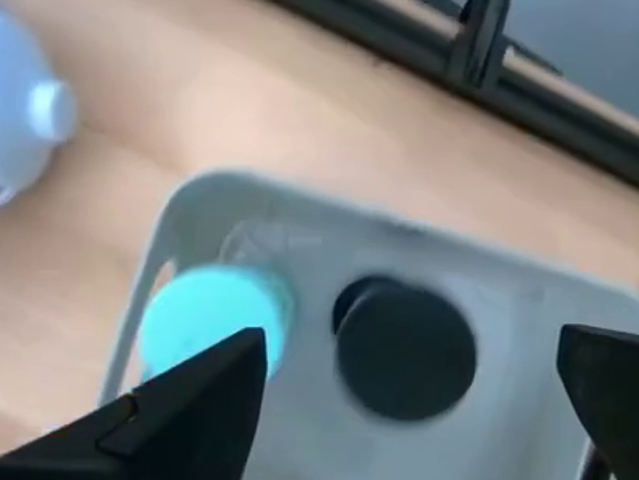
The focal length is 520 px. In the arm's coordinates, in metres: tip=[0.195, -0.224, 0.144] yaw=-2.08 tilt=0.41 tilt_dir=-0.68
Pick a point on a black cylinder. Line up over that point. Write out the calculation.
Black cylinder: pixel (405, 348)
Spot straight below the gripper: (391, 329)
Gap right in the image ≈ 0.005 m
Gap up in the image ≈ -0.006 m
Image right, in the arm's axes = (cos(yaw), sin(yaw)) = (cos(-2.08), sin(-2.08)) = (-0.487, -0.873)
Image up, in the arm's axes = (-sin(yaw), cos(yaw)) = (0.873, -0.487)
Move = gap right · image right + gap up · image up = 0.005 · (-0.487, -0.873) + (-0.006) · (0.873, -0.487) = (-0.008, -0.001) m
Target = tip + move = (0.195, -0.224) + (-0.008, -0.001) = (0.187, -0.225) m
Distance to move = √((-0.008)² + (-0.001)²) = 0.008 m
Lined up before moving (within 0.02 m)? 0.008 < 0.02, so yes
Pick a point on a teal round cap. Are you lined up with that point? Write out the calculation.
Teal round cap: pixel (211, 324)
Spot straight below the gripper: (391, 329)
Gap right in the image ≈ -0.056 m
Gap up in the image ≈ 0.002 m
Image right, in the arm's axes = (cos(yaw), sin(yaw)) = (cos(-2.08), sin(-2.08)) = (-0.487, -0.873)
Image up, in the arm's axes = (-sin(yaw), cos(yaw)) = (0.873, -0.487)
Move = gap right · image right + gap up · image up = -0.056 · (-0.487, -0.873) + 0.002 · (0.873, -0.487) = (0.029, 0.048) m
Target = tip + move = (0.195, -0.224) + (0.029, 0.048) = (0.224, -0.176) m
Distance to move = √(0.029² + 0.048²) = 0.056 m
Lined up (within 0.02 m)? 0.056 ≥ 0.02, so no
